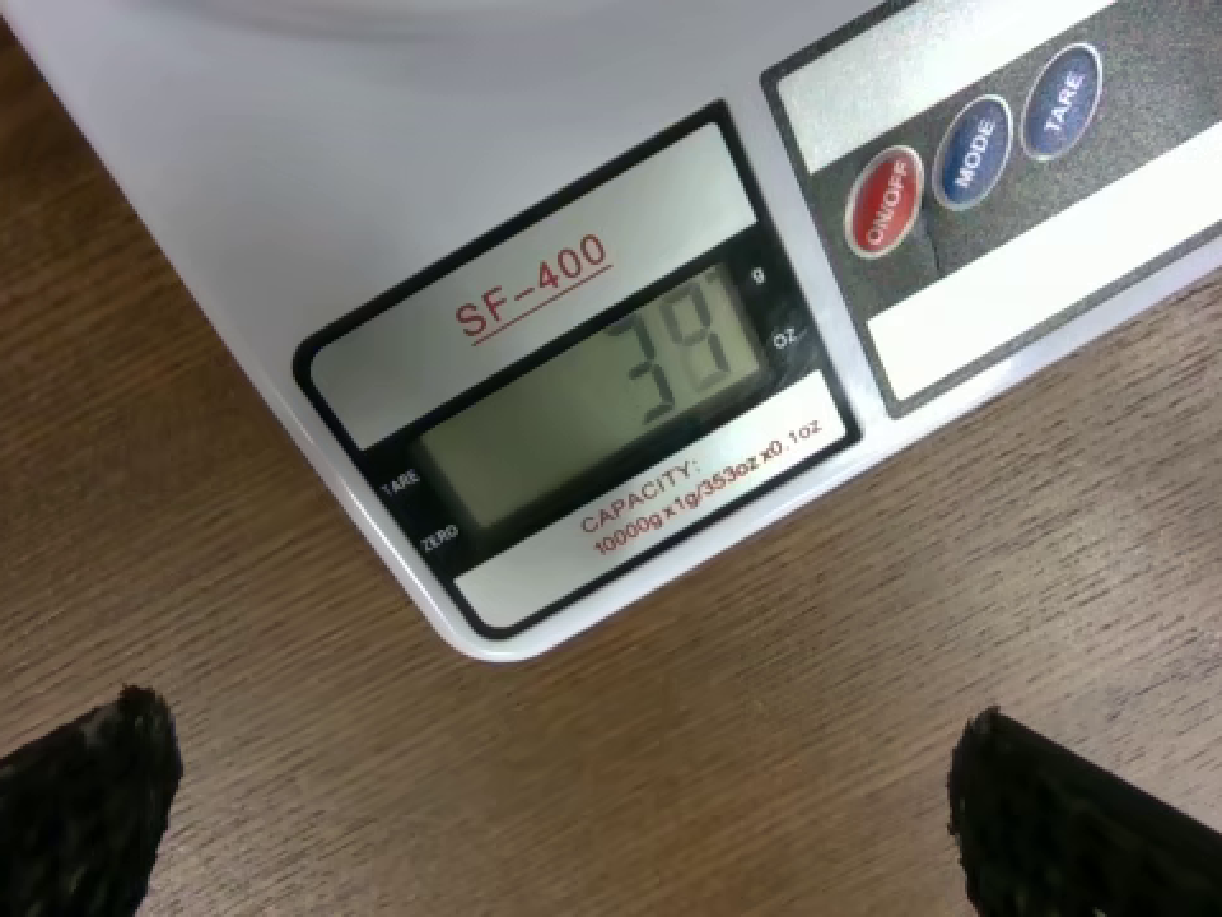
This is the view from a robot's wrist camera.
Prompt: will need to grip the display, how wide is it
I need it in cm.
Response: roughly 1.7 cm

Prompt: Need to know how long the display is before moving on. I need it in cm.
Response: roughly 5.0 cm

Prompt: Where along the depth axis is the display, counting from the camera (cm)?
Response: roughly 12.1 cm

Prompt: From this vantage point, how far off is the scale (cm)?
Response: roughly 11.4 cm

